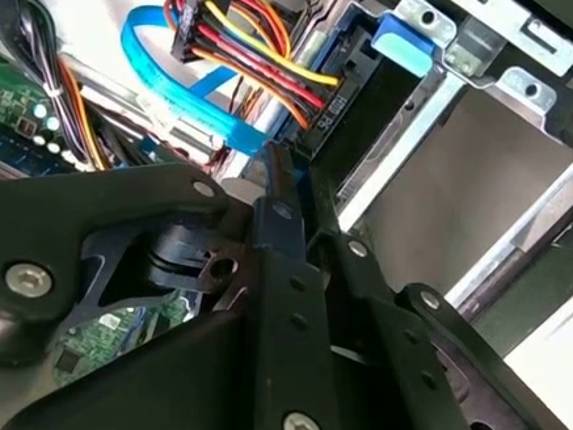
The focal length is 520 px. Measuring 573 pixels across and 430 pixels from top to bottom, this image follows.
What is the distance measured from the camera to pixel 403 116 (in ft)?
0.515

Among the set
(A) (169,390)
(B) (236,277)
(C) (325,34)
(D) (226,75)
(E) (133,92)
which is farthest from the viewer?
(E) (133,92)

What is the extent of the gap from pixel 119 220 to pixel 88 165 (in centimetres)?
20.9

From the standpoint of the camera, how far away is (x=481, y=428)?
0.350ft

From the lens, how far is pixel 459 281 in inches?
6.50

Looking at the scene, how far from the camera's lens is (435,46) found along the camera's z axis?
143 mm

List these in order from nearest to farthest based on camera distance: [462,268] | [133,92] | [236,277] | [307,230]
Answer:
1. [236,277]
2. [307,230]
3. [462,268]
4. [133,92]

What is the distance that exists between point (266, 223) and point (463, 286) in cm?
8.1

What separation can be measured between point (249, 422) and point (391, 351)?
34 mm

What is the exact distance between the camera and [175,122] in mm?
252

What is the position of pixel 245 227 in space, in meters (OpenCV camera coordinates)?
(-0.009, 0.003, 0.120)

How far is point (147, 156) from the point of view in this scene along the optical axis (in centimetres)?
26.0

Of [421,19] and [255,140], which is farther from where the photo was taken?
[255,140]

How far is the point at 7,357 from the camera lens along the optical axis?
6.9 centimetres

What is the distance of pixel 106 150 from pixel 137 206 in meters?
0.173

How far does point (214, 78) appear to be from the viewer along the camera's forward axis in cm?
24.5

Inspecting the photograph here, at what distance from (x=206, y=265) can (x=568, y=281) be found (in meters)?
0.108

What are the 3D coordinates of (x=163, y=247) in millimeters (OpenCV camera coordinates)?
(-27, 7, 111)

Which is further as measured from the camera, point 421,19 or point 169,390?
point 421,19

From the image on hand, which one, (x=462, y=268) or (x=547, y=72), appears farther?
(x=462, y=268)

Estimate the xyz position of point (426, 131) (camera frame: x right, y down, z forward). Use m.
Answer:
(0.043, -0.026, 0.162)

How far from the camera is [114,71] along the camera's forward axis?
29.9cm

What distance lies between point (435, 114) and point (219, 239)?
0.256ft
